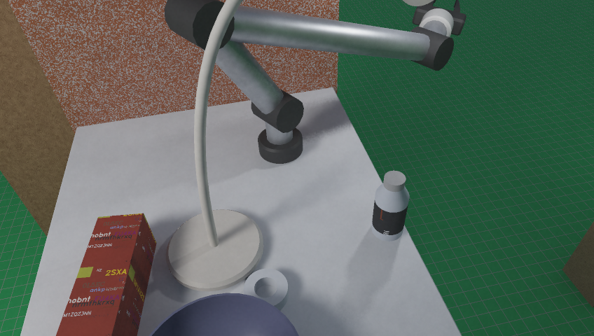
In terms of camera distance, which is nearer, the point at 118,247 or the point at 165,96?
the point at 118,247

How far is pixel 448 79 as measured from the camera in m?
2.730

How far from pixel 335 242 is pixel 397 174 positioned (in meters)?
0.146

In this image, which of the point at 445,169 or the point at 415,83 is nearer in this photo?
the point at 445,169

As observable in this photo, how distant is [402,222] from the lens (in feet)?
2.111

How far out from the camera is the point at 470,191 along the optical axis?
2.013 metres

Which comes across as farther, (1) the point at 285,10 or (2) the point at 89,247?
(1) the point at 285,10

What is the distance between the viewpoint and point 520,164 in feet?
6.989

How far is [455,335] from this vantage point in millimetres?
550

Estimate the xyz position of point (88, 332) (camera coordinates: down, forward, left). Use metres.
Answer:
(0.190, 0.497, 0.241)

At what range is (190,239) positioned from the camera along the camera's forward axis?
66.1 centimetres

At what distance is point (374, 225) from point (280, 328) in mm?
223

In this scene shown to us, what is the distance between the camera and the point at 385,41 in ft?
2.395

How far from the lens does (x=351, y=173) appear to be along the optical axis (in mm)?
777

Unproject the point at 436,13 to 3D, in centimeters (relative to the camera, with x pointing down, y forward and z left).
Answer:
(-30.8, 85.8, -27.9)

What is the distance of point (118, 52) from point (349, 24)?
1.488 feet

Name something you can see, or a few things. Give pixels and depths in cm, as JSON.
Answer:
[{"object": "bottle", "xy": [390, 207], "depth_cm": 61.2}]

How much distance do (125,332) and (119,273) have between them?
0.242ft
